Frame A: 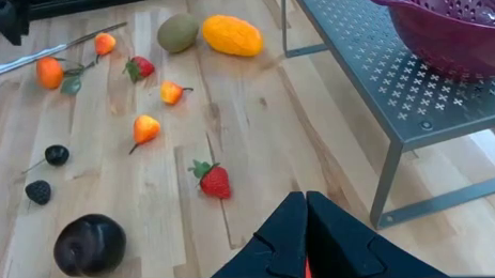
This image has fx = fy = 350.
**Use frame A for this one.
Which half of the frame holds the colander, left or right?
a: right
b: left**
a

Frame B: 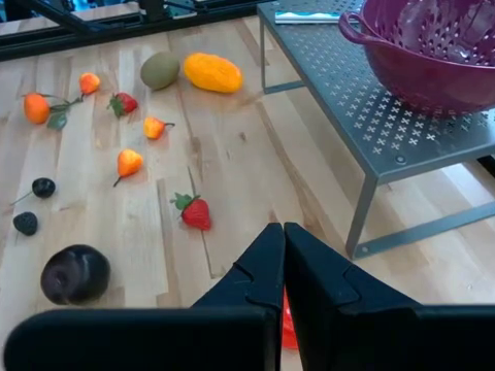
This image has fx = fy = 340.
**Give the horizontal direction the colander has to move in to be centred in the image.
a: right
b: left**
b

